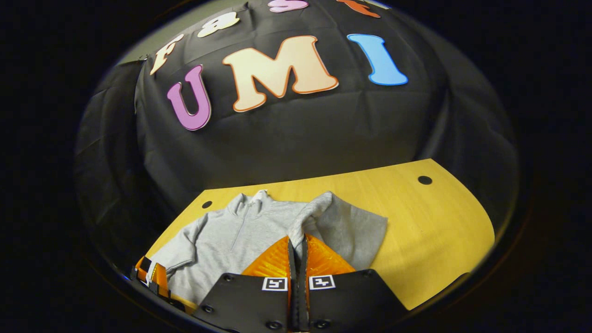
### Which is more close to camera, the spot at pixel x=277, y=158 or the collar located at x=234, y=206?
The collar located at x=234, y=206

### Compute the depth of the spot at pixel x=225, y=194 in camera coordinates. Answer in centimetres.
62.8 centimetres

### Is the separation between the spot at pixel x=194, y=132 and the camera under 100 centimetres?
Yes

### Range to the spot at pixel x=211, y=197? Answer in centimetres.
63.4 centimetres

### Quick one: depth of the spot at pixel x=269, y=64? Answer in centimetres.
41.7 centimetres

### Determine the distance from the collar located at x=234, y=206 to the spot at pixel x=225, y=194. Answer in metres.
0.200 metres

